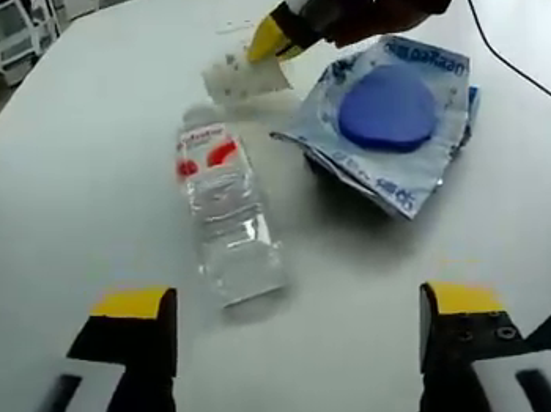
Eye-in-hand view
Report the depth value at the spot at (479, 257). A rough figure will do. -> It's 20 cm away.
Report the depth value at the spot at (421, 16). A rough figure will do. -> It's 22 cm away.
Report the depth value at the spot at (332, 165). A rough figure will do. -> It's 19 cm away.
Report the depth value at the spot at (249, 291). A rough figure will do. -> It's 20 cm away.
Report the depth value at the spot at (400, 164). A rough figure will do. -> It's 22 cm away.
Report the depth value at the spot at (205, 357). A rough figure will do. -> It's 18 cm away.
